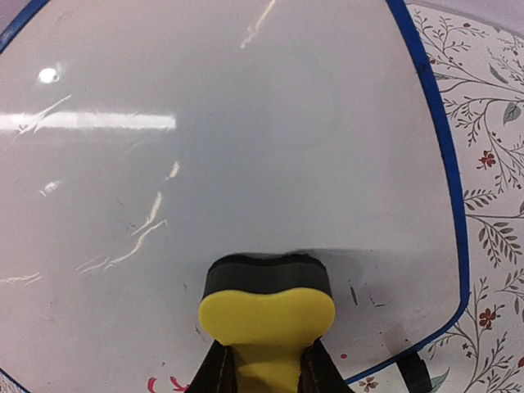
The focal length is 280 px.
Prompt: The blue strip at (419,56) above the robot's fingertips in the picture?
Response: yes

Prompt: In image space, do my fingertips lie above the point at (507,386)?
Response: yes

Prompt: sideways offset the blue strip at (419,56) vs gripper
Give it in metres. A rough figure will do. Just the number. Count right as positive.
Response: +0.04

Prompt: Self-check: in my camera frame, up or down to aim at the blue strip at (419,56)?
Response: up

